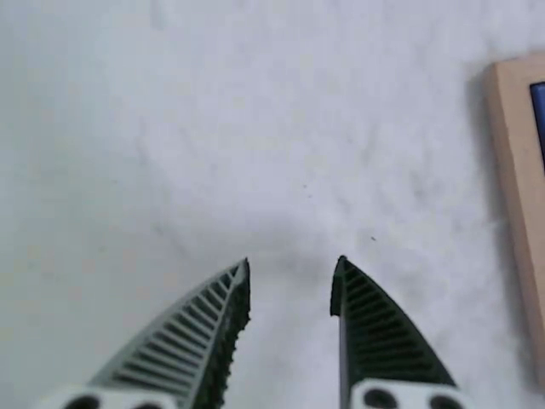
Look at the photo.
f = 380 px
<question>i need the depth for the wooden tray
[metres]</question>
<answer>~0.125 m</answer>
